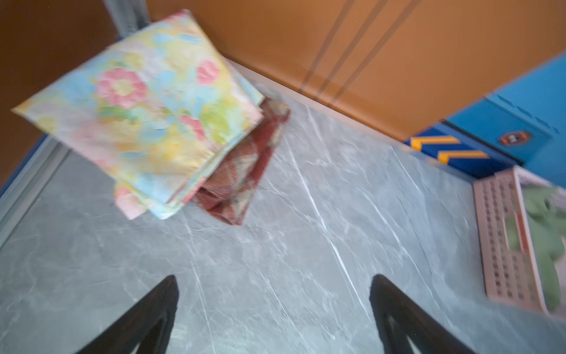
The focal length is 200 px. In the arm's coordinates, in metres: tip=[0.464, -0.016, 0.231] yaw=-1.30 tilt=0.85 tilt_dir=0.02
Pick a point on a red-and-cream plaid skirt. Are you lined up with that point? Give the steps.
Red-and-cream plaid skirt: at (245, 171)
Where the gripper would land if lowered straight down: (233, 262)
Offset right in the image ≈ 0.005 m
Offset up in the image ≈ 0.115 m
Image right, in the arm's axes = (cos(yaw), sin(yaw)) = (cos(-1.30), sin(-1.30)) = (0.267, -0.964)
Image up, in the arm's axes = (-sin(yaw), cos(yaw)) = (0.964, 0.267)
Move = offset right × image right + offset up × image up = 0.005 × (0.267, -0.964) + 0.115 × (0.964, 0.267) = (0.112, 0.026) m
Goal = tip + move = (0.464, -0.016) + (0.112, 0.026) = (0.576, 0.010) m
Distance to move = √(0.112² + 0.026²) = 0.115 m
Lined up (within 0.02 m)? 0.115 ≥ 0.02, so no
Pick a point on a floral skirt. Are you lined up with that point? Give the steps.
Floral skirt: at (138, 107)
Where the gripper would land if lowered straight down: (233, 262)
Offset right in the image ≈ -0.131 m
Offset up in the image ≈ 0.168 m
Image right, in the arm's axes = (cos(yaw), sin(yaw)) = (cos(-1.30), sin(-1.30)) = (0.267, -0.964)
Image up, in the arm's axes = (-sin(yaw), cos(yaw)) = (0.964, 0.267)
Move = offset right × image right + offset up × image up = -0.131 × (0.267, -0.964) + 0.168 × (0.964, 0.267) = (0.127, 0.171) m
Goal = tip + move = (0.464, -0.016) + (0.127, 0.171) = (0.591, 0.155) m
Distance to move = √(0.127² + 0.171²) = 0.213 m
Lined up (within 0.02 m)? 0.213 ≥ 0.02, so no
